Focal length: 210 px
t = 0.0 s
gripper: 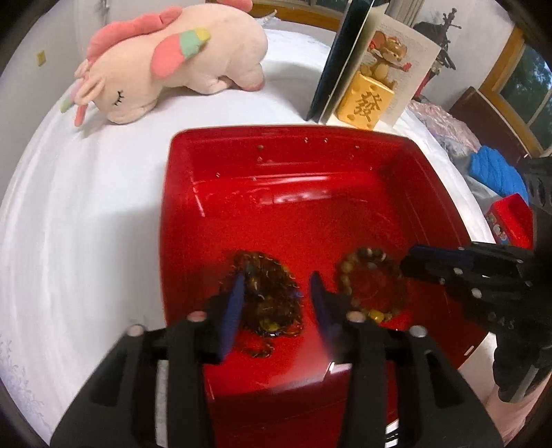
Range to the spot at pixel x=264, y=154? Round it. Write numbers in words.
eighteen centimetres
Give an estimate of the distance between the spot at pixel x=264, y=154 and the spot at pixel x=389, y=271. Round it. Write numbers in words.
sixteen centimetres
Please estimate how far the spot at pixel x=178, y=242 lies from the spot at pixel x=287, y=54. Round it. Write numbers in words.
fifty-nine centimetres
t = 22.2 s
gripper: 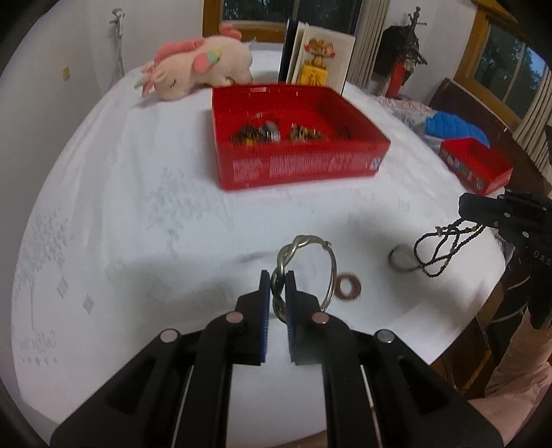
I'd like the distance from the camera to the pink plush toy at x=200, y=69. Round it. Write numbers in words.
thirty-six centimetres
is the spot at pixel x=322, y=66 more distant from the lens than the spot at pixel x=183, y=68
yes
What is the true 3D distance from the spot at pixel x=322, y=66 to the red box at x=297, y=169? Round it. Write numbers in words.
forty centimetres
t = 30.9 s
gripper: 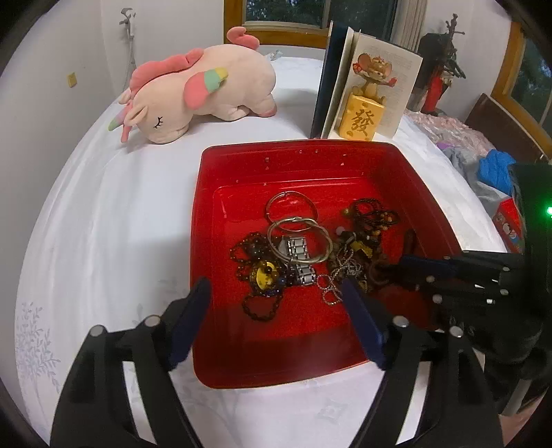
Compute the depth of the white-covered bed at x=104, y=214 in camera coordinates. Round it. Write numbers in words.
twenty-four centimetres
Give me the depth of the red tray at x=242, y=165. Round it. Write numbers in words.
twenty-five centimetres
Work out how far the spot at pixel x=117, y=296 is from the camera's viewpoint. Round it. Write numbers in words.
eighteen centimetres
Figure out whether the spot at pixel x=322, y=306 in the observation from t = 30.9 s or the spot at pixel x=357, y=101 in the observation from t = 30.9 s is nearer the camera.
the spot at pixel x=322, y=306 in the observation from t = 30.9 s
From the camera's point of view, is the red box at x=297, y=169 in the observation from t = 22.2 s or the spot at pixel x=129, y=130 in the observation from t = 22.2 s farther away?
the spot at pixel x=129, y=130 in the observation from t = 22.2 s
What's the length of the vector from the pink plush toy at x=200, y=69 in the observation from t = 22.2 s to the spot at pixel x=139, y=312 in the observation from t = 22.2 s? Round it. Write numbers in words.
forty-nine centimetres
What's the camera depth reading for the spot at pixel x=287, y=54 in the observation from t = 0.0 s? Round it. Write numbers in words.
forty-five centimetres
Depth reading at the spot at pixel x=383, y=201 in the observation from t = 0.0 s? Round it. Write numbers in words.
twenty-three centimetres
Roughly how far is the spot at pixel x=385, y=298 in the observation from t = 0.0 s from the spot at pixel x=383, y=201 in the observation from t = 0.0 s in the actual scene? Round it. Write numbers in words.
twelve centimetres
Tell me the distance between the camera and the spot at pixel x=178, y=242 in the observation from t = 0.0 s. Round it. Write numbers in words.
thirteen centimetres
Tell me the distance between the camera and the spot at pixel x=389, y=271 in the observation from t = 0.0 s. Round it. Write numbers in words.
eighteen centimetres
